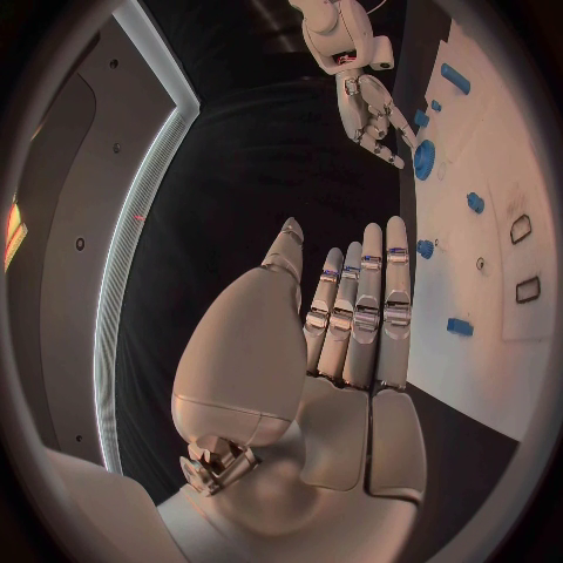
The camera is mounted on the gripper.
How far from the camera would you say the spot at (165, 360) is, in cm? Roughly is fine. about 62cm
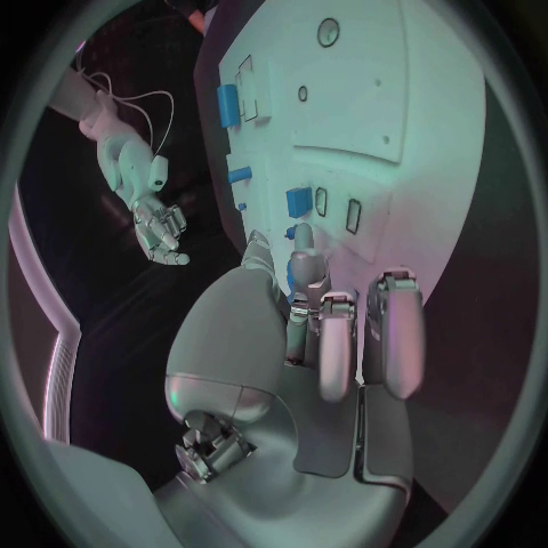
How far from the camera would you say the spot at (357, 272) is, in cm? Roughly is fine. about 14cm
